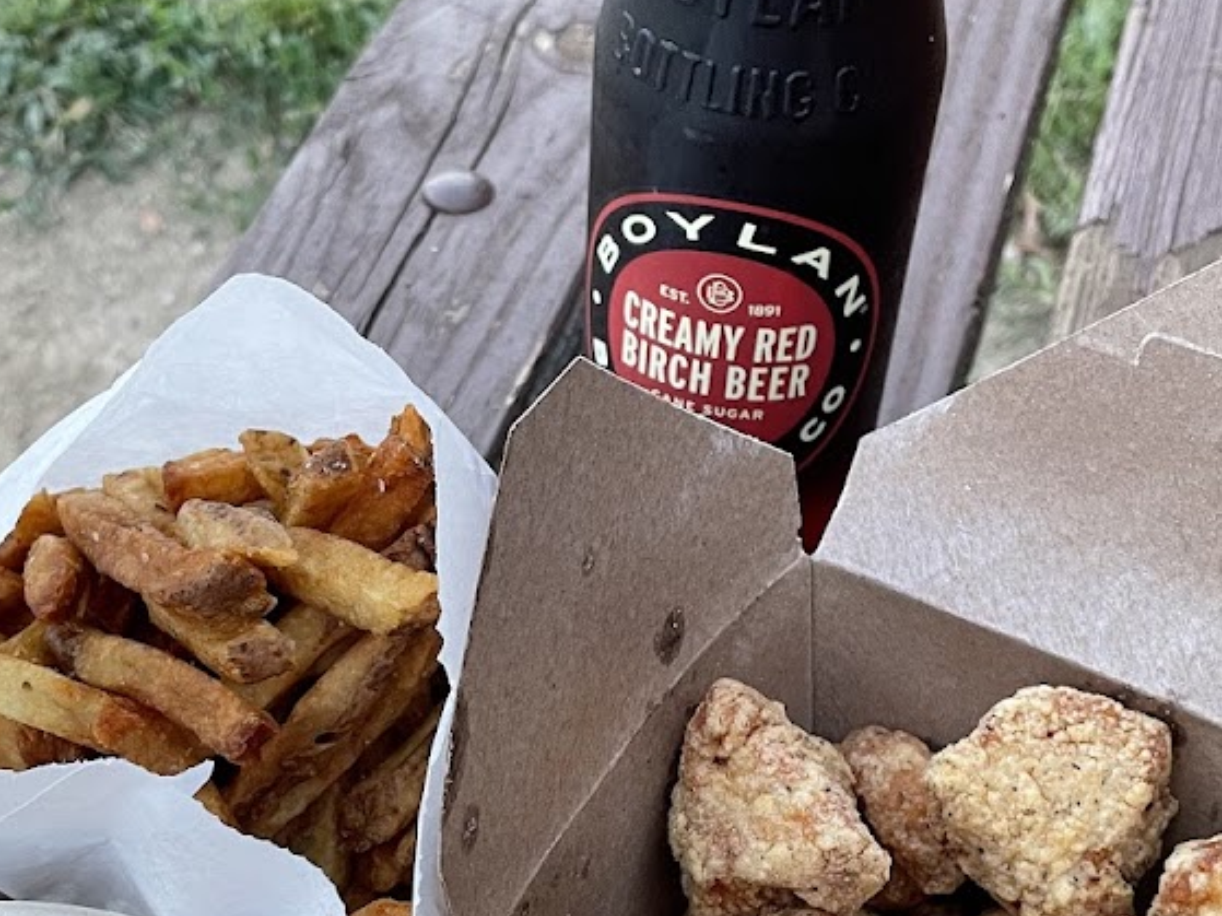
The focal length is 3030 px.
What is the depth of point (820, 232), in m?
0.500
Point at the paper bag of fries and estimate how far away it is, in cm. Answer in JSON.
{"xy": [210, 663], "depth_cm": 47.1}
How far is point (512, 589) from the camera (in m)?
0.434
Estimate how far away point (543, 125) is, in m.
0.652
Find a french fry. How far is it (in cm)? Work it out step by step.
Pixel: (318, 567)
Opposite edges: (178, 514), (436, 615)
Apparent size = sqrt((436 - 178)^2 + (615 - 514)^2) = 277 px
Actual size: about 4.3 cm
Depth = focal length * actual size / apparent size = 3030 * 4.3 / 277 = 47.0 cm
